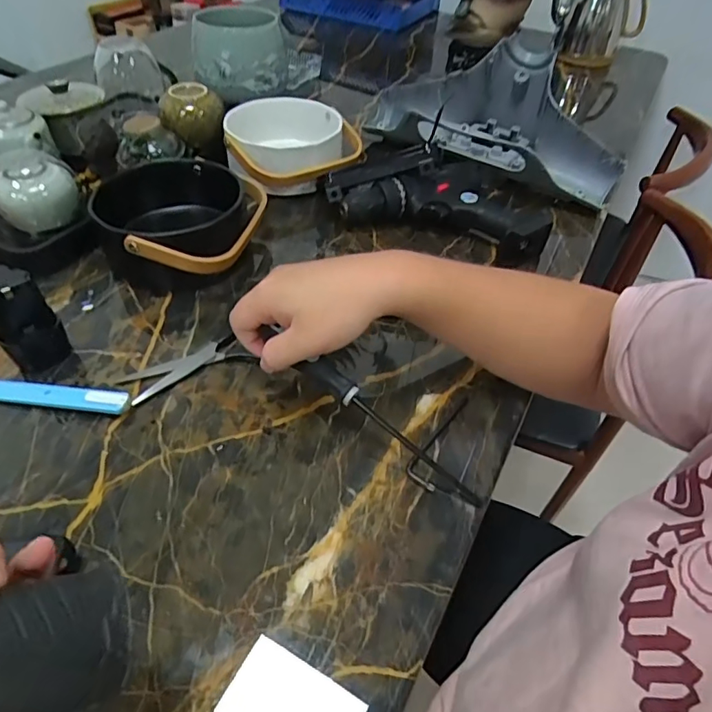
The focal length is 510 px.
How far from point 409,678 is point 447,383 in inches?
9.10

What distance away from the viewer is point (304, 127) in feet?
2.299

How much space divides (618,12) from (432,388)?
1.180 m

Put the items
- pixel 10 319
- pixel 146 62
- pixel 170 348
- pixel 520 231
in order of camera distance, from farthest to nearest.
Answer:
pixel 146 62, pixel 520 231, pixel 170 348, pixel 10 319

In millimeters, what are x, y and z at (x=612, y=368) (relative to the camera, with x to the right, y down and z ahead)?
(192, 10, 381)

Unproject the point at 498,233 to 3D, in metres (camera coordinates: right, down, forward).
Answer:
(0.167, -0.144, 0.597)

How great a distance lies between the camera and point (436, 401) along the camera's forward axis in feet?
1.434

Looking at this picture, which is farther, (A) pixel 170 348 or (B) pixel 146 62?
(B) pixel 146 62

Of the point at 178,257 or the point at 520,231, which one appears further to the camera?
the point at 520,231

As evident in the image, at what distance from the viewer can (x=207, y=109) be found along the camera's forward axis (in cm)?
62.8

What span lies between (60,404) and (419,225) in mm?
419

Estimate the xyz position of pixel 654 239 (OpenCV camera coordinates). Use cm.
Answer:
(56.0, -21.8, 95.3)

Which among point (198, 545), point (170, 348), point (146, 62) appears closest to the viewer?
point (198, 545)

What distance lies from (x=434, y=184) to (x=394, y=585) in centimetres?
44.7

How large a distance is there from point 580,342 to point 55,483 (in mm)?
407

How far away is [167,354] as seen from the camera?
460mm

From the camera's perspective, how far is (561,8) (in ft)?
4.230

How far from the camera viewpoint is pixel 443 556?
0.345 meters

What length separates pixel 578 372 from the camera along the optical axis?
0.406 m

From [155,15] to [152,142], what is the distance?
3.827ft

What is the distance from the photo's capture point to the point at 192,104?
0.641m

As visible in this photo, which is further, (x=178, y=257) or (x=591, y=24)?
(x=591, y=24)

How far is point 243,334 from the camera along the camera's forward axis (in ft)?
1.311
